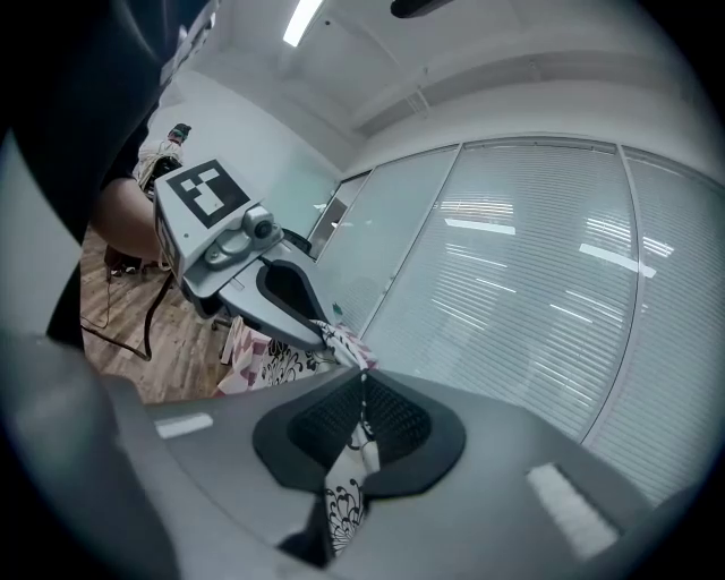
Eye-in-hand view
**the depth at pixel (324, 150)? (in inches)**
94.2 inches.

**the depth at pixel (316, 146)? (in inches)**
91.3 inches.

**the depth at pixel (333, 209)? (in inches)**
101.5 inches.

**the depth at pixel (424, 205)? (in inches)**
41.5 inches.

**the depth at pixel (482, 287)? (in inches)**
25.1 inches.

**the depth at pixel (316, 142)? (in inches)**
90.2 inches.

